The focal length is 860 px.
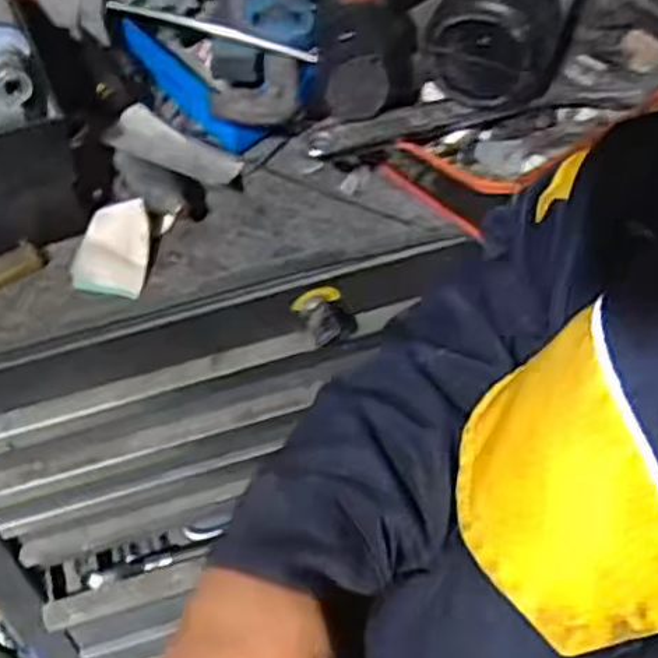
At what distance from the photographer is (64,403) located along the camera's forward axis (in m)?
0.630

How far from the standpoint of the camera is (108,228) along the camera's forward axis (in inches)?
24.60

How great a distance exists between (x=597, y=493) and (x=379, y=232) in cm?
41.3

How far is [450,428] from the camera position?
387mm

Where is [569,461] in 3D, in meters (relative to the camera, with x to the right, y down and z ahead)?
(0.066, 0.038, 0.250)

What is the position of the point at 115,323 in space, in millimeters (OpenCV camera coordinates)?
(-151, -4, 597)

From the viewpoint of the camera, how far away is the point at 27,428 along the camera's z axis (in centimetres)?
61.4

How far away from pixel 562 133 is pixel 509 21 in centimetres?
12.3

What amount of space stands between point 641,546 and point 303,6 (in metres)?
0.537

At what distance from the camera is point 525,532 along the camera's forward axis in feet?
0.825

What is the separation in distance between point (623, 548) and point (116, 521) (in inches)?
26.69

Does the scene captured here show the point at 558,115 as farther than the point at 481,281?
Yes

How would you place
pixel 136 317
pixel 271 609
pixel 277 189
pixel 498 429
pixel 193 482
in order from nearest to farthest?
pixel 498 429
pixel 271 609
pixel 136 317
pixel 277 189
pixel 193 482

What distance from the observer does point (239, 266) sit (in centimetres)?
61.9

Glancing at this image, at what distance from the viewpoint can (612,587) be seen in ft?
0.774

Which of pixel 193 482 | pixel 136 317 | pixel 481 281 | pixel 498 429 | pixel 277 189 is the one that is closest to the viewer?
pixel 498 429

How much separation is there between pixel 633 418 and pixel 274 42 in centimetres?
49.7

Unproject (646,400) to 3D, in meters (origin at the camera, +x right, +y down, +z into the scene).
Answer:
(0.081, 0.020, 0.238)

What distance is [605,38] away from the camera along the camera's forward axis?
27.79 inches

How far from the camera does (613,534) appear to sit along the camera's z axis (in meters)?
0.240

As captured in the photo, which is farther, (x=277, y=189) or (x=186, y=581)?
(x=186, y=581)

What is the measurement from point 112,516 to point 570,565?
65.5 cm

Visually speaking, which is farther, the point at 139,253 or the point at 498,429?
the point at 139,253
